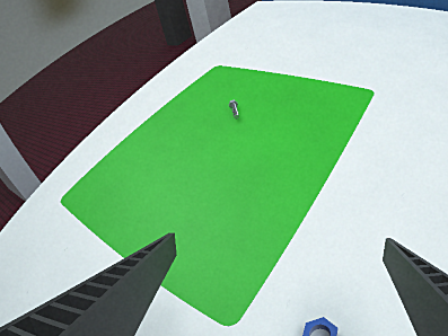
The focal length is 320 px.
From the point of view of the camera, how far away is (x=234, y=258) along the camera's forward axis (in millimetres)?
221

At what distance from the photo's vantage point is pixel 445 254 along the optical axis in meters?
0.173

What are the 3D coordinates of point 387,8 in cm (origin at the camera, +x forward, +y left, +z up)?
(52.5, -32.6, 33.0)

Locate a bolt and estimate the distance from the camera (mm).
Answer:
(234,109), 346 mm

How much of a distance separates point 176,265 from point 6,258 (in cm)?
20.5

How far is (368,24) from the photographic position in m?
0.474

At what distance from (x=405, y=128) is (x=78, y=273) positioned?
329mm

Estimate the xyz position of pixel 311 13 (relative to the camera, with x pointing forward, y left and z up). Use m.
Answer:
(0.563, -0.169, 0.313)

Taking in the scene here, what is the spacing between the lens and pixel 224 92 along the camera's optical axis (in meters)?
0.392

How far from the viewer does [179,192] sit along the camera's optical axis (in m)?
0.283

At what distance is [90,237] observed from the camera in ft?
0.883

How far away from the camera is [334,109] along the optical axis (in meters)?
0.315

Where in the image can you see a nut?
[315,326]

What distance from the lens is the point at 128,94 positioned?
2528 millimetres
